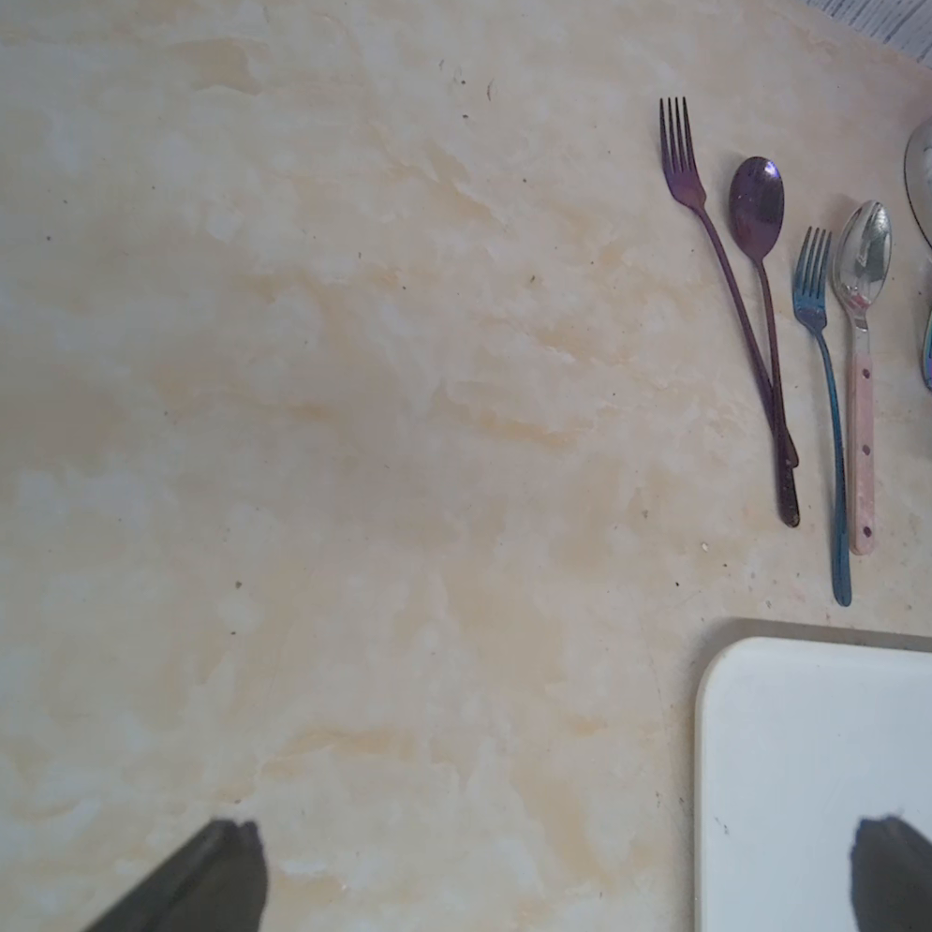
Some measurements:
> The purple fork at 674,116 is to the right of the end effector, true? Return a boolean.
True
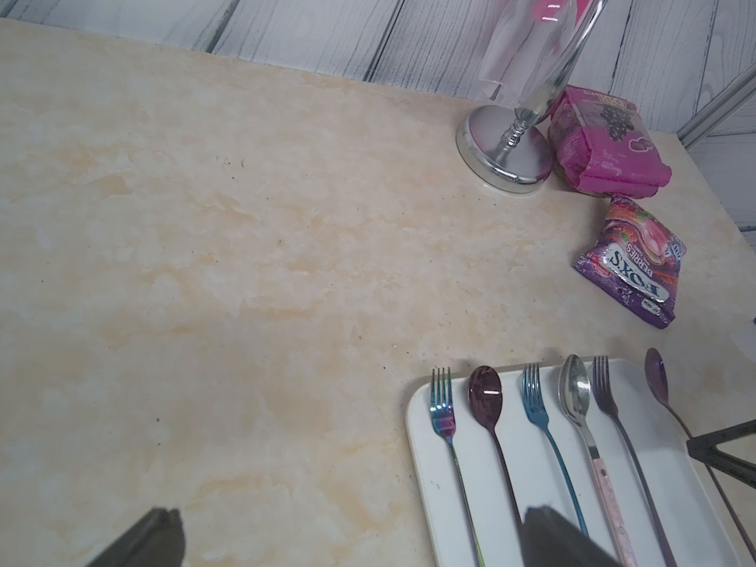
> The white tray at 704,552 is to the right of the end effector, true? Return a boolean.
True
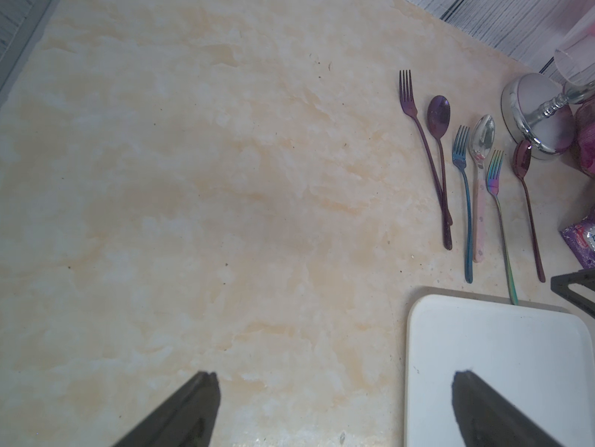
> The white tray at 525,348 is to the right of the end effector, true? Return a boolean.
True
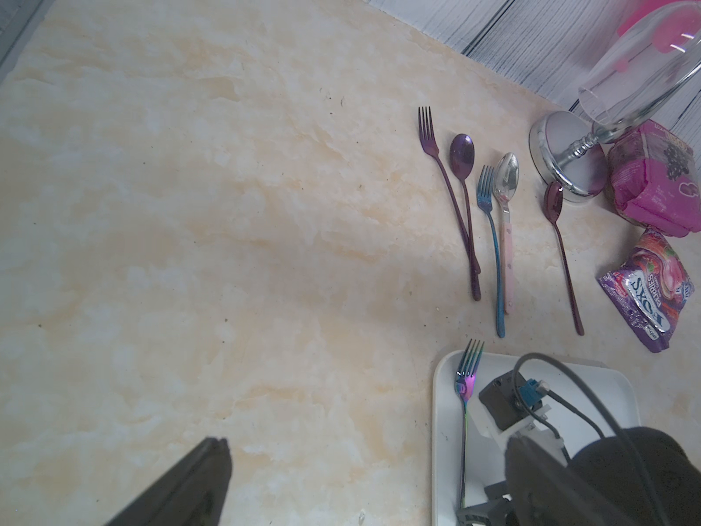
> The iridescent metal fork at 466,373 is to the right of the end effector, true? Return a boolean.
True
